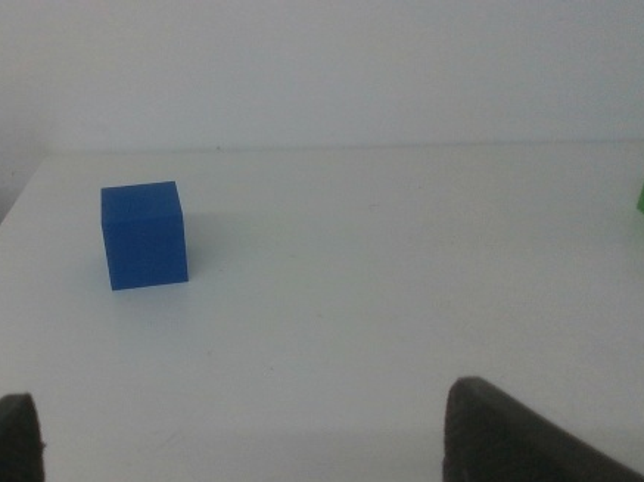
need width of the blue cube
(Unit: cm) 5.2cm
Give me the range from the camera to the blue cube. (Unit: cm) 42.1cm
